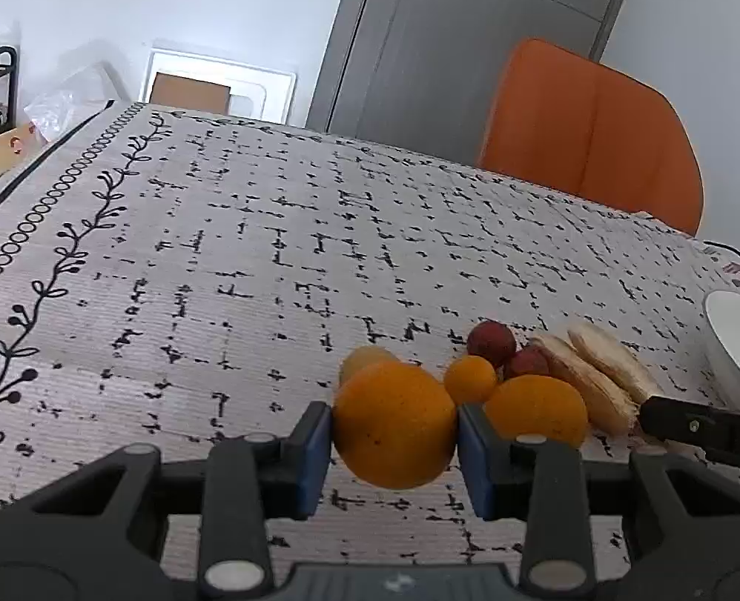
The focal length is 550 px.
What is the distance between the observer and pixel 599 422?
23.8 cm

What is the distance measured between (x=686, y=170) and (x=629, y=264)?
554 mm

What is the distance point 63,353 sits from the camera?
194 mm

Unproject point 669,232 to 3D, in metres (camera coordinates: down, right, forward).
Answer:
(-0.081, 0.363, 0.597)

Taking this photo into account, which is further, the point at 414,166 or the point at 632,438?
the point at 414,166

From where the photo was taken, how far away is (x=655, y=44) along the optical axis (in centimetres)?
138.7

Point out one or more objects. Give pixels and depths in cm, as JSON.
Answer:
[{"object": "black-and-white patterned cloth", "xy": [225, 264], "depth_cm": 27.7}, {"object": "small kumquat", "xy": [471, 380], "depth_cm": 23.3}]

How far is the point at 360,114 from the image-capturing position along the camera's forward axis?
5.578ft

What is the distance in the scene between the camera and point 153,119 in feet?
1.410

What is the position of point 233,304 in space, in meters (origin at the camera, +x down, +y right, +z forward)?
(0.002, -0.063, 0.248)

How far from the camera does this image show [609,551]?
18.7 cm

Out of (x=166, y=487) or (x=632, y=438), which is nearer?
(x=166, y=487)

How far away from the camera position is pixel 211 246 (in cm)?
29.0

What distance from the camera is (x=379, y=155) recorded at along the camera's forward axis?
0.499 meters

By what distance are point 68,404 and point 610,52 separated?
1907 millimetres

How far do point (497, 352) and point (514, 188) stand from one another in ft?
1.057

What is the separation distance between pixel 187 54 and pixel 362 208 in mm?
1439

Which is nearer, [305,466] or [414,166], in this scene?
[305,466]
